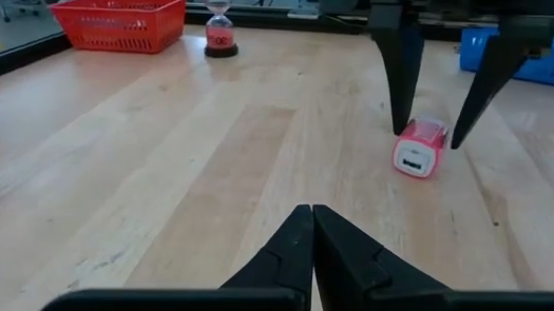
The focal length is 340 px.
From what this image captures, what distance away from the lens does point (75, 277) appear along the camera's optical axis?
0.552 feet

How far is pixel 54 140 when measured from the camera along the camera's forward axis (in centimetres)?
27.6

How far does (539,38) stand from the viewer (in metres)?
0.18

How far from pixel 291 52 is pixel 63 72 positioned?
0.932 ft

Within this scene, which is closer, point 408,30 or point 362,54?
point 408,30

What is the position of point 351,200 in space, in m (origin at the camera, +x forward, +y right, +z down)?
(0.218, 0.048, 0.029)

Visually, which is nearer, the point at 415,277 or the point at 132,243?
the point at 415,277

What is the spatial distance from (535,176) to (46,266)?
1.021 feet

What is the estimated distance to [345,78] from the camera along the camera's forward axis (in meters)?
0.39

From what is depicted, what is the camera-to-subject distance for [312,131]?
0.956ft

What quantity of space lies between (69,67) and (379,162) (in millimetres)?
386

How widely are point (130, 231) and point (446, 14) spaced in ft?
0.76

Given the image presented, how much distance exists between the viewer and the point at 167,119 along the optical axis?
1.006ft

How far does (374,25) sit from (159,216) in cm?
18.4

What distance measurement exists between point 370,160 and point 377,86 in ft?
0.48

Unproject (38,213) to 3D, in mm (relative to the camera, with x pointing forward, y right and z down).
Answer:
(206, -145, 35)

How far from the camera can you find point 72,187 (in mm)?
228

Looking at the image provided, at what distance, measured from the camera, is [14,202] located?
21.4cm

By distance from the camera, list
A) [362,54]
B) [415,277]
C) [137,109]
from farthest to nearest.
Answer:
[362,54] > [137,109] > [415,277]

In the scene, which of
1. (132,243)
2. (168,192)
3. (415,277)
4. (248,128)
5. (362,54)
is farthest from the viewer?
(362,54)

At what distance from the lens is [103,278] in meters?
0.17

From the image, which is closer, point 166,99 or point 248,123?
point 248,123

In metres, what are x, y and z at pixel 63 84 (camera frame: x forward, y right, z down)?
(0.373, -0.234, -0.078)
